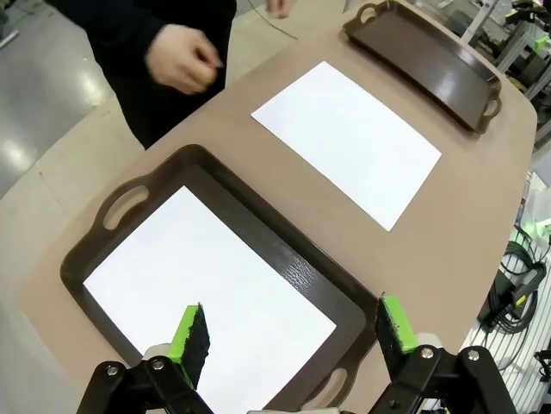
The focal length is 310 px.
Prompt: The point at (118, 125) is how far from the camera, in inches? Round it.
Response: It's 57 inches away.

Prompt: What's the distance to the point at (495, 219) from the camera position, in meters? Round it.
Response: 0.51 meters.

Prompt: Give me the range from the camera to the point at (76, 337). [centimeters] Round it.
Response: The camera is 36 centimeters from the point at (76, 337).

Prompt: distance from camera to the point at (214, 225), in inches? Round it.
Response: 17 inches from the camera.

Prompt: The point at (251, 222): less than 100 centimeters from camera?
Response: yes

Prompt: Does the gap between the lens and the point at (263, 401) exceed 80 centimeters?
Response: no

